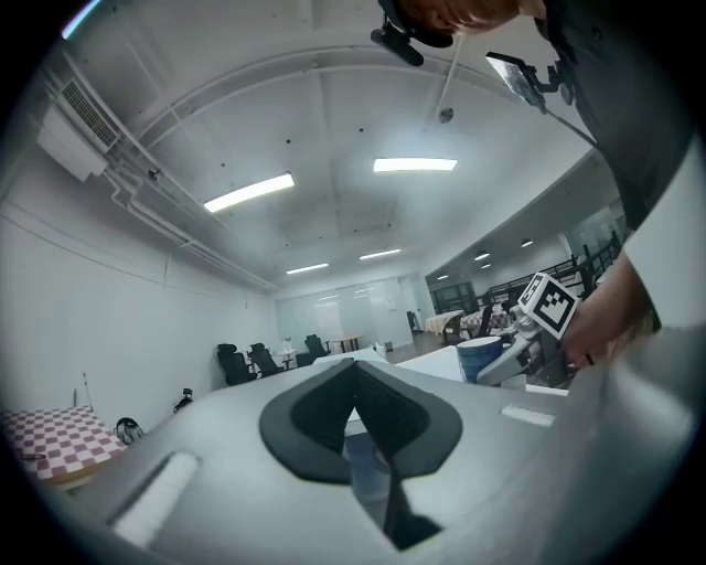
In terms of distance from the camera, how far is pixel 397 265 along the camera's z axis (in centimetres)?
621.7

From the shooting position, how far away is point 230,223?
334.3 cm

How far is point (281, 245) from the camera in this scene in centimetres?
495.9

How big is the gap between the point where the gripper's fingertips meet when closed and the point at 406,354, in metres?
4.973

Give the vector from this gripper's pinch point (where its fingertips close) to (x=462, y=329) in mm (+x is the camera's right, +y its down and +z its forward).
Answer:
(1947, 829, 2454)

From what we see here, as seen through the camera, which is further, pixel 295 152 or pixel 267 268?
pixel 267 268

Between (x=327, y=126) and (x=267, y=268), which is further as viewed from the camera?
(x=267, y=268)

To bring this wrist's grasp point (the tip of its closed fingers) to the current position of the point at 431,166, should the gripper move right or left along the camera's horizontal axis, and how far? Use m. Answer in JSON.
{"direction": "right", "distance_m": 1.091}

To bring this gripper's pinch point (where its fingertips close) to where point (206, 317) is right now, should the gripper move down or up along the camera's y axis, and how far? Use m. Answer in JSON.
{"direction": "down", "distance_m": 0.726}

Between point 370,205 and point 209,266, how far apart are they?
419.4 centimetres

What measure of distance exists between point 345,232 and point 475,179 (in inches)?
150.48

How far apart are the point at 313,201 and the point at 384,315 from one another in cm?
430.6

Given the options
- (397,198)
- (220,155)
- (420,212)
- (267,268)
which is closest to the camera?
(220,155)

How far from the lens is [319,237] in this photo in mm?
5077

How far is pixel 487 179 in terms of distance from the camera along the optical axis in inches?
99.38

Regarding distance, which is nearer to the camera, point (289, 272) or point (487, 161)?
point (487, 161)

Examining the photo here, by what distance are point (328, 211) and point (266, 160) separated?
197.2 cm

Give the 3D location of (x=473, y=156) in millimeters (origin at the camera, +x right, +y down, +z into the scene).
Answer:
(2493, -2542, 2481)

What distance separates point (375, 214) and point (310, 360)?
16.173 feet

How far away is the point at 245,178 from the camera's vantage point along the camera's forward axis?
2.362 metres

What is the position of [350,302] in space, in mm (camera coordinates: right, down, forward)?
(-74, 831, 5880)

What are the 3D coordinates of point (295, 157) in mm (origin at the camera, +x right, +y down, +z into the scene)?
(-947, -2033, 2309)

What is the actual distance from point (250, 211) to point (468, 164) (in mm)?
4855

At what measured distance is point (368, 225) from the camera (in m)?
5.061

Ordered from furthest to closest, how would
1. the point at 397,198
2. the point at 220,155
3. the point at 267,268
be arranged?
the point at 267,268
the point at 397,198
the point at 220,155

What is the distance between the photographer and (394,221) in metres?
5.092

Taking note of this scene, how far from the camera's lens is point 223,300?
340.2 cm
